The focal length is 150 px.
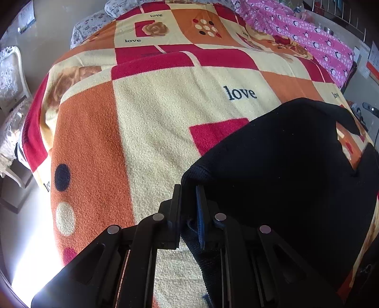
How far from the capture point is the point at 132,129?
16.1 centimetres

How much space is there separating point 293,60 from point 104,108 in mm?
479

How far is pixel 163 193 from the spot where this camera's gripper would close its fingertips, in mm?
23

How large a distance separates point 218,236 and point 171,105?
0.518 ft

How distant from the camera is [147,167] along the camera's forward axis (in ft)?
0.48

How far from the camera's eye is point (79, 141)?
14.6 centimetres

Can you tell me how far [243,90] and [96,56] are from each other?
1.330 ft

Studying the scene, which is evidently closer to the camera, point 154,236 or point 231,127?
point 154,236

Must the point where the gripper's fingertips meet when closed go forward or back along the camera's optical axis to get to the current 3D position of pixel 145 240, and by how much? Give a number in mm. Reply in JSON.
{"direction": "back", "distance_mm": 72}

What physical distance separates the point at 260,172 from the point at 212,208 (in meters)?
0.08

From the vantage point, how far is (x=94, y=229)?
4.23 inches

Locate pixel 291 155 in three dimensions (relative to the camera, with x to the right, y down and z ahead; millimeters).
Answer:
(124, 1, 142)

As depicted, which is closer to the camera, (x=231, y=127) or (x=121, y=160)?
(x=121, y=160)

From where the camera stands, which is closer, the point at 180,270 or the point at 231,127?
the point at 180,270

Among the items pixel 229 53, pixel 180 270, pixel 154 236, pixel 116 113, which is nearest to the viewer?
pixel 154 236

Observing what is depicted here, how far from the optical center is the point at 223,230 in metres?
0.07

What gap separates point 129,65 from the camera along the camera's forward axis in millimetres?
187

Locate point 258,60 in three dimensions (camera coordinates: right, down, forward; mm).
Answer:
(150, -199, 234)

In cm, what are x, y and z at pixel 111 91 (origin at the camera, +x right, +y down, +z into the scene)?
(-10.7, -8.7, 17.0)

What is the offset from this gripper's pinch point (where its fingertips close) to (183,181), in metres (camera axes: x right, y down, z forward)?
(-0.003, -0.012, -0.005)

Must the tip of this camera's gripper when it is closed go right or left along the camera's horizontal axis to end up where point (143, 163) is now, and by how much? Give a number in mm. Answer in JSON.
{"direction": "left", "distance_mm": 46}

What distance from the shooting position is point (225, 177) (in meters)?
0.13

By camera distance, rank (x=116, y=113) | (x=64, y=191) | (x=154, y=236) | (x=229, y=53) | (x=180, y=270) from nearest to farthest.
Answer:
1. (x=154, y=236)
2. (x=180, y=270)
3. (x=64, y=191)
4. (x=116, y=113)
5. (x=229, y=53)

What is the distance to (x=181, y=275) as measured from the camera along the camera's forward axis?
92mm

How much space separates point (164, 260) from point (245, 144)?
0.14 m

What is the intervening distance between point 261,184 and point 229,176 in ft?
0.12

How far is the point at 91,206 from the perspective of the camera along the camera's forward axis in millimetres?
119
